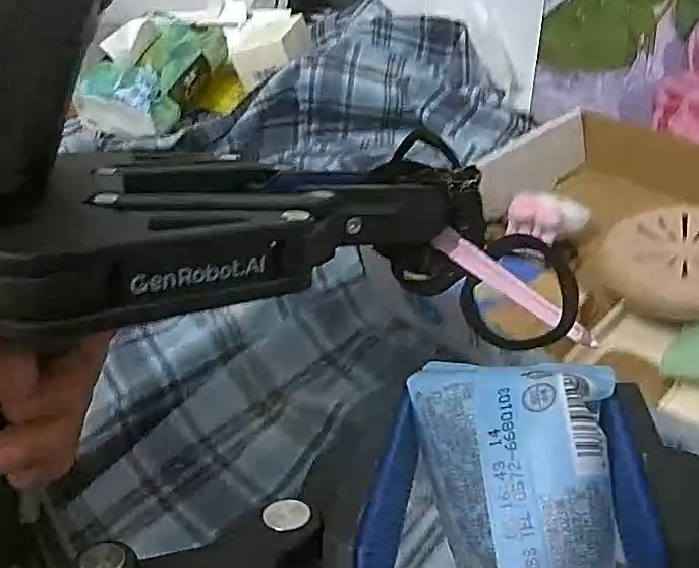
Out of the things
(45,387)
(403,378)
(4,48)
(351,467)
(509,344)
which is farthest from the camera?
(403,378)

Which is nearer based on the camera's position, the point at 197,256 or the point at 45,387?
the point at 197,256

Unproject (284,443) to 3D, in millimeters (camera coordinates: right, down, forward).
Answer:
(-30, 68, 265)

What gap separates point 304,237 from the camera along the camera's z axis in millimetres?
156

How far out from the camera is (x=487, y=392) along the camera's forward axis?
109 millimetres

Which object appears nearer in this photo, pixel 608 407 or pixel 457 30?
pixel 608 407

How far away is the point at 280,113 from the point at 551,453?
43.7 centimetres

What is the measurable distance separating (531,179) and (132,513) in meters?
0.29

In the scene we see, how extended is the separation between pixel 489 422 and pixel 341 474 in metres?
0.03

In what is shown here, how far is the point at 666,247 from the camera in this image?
264 mm

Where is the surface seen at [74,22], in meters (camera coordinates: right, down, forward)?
(-0.063, -0.054, 0.120)

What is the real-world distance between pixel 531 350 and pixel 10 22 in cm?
20.3

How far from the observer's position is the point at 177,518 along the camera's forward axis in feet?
0.79

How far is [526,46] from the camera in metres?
0.56

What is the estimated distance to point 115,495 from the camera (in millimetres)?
247

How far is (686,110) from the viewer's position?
0.36m

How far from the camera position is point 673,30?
13.89 inches
